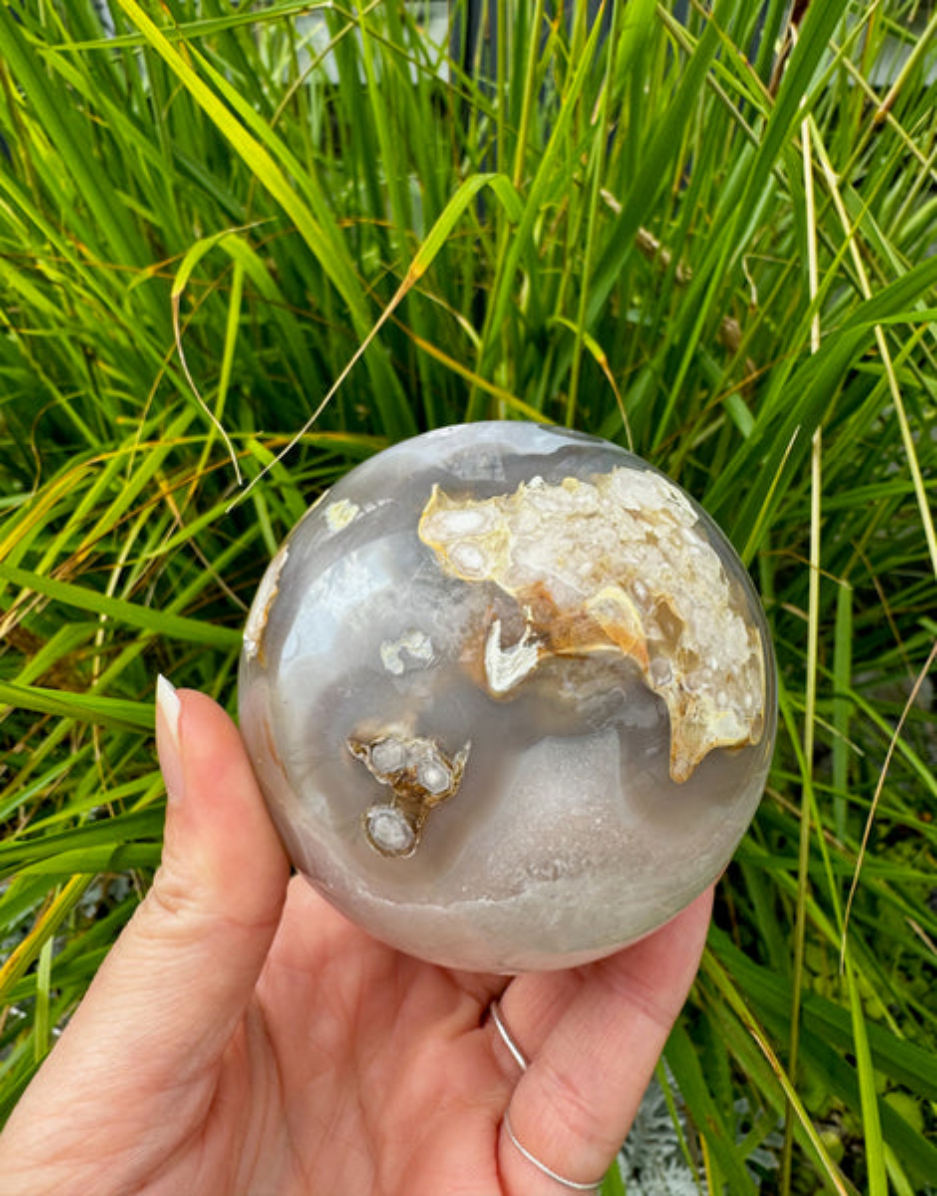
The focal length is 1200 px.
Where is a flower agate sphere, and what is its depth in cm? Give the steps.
Pixel: (507, 698)
Endpoints: (435, 435), (583, 961)
Apparent size = √((583 − 435)² + (961 − 435)²) = 546 px
Actual size ≈ 6.8 cm
Distance = focal length × actual size / apparent size = 1200 × 6.8 / 546 = 14.9 cm
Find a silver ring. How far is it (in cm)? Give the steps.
Pixel: (545, 1167)
Endpoints: (503, 1123), (597, 1191)
Apparent size = √((597 − 503)² + (1191 − 1123)²) = 116 px
Actual size ≈ 1.8 cm
Distance = focal length × actual size / apparent size = 1200 × 1.8 / 116 = 18.6 cm
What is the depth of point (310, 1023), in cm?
20.3
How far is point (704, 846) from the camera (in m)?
0.155
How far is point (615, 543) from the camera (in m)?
0.152
